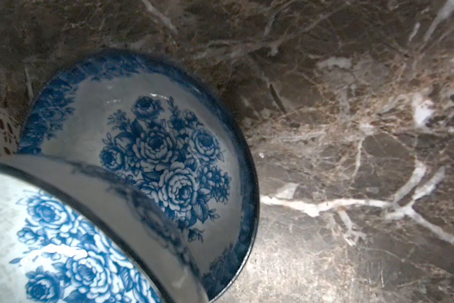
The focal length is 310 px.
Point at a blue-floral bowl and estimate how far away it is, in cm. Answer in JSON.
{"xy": [124, 114], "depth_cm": 17.1}
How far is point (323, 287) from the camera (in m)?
0.18
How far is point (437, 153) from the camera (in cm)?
15.1
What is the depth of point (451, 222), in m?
0.16
